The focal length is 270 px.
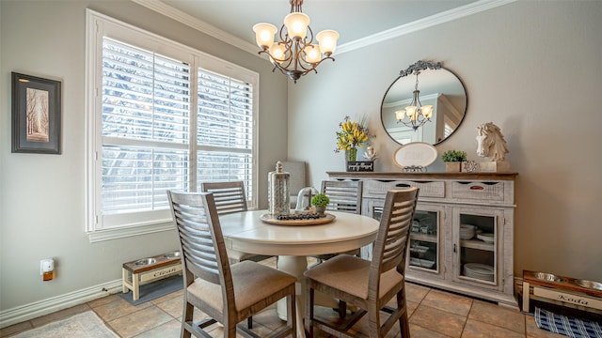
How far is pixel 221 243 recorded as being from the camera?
129 cm

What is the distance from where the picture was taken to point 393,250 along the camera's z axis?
1514 mm

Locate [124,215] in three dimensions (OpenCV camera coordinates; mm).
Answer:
(-1633, 431, 2521)

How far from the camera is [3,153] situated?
1.95m

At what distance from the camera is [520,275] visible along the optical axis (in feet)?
8.48

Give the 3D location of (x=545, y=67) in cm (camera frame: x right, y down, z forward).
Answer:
(221, -92, 247)

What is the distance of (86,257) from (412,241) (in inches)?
119

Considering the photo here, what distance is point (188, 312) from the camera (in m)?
1.56

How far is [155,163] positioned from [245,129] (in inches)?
51.7

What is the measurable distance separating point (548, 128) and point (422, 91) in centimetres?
118

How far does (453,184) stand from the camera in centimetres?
254

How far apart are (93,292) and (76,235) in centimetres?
53

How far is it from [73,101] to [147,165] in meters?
0.76

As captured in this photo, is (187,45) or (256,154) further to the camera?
(256,154)

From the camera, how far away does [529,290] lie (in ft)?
7.23

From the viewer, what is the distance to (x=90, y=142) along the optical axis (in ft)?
7.64

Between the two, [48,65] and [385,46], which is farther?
[385,46]

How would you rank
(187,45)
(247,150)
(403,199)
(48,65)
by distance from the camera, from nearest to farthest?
(403,199) < (48,65) < (187,45) < (247,150)

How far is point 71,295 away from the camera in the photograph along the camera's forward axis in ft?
7.43

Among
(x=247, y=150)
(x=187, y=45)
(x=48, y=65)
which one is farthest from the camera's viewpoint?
(x=247, y=150)

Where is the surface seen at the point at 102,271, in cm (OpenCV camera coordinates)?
(-178, 92, 244)

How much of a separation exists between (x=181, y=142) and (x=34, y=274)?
62.4 inches

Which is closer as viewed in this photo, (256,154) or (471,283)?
(471,283)
